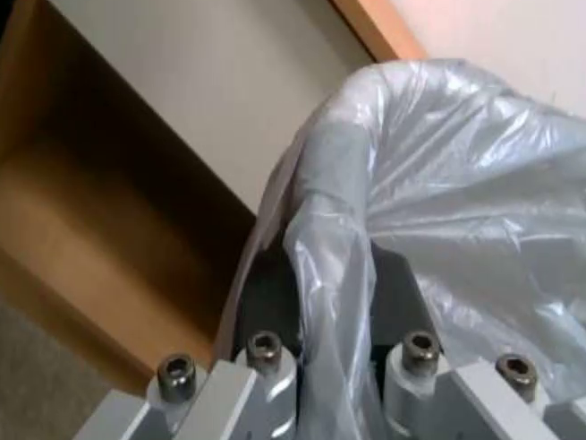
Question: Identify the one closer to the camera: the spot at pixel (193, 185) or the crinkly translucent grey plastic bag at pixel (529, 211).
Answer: crinkly translucent grey plastic bag at pixel (529, 211)

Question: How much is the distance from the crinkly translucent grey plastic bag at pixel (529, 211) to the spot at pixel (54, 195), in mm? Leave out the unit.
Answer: 510

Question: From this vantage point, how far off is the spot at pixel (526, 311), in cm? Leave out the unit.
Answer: 15.5

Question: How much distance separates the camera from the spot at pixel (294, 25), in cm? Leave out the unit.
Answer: 32.4

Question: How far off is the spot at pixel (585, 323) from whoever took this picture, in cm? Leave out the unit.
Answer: 15.7

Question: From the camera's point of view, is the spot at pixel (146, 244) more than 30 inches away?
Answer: no

